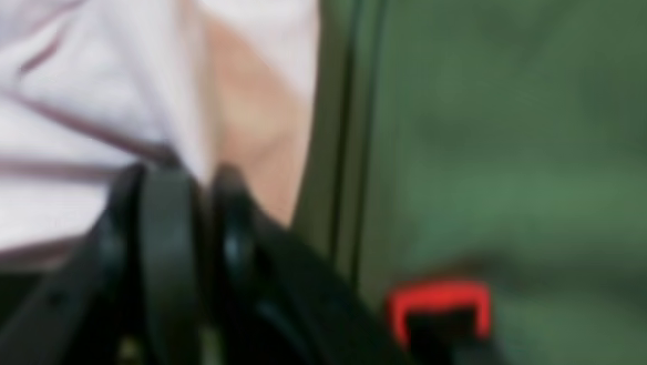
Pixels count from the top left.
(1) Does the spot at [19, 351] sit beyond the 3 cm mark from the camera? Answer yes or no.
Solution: Yes
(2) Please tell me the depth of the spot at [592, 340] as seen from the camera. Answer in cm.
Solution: ~19.1 cm
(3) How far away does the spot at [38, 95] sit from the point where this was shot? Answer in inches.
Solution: ~5.0 in
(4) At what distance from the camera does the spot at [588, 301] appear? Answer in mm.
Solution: ~191 mm
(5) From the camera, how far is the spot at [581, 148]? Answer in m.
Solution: ~0.191 m
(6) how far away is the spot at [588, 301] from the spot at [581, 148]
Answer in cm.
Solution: ~4.4 cm
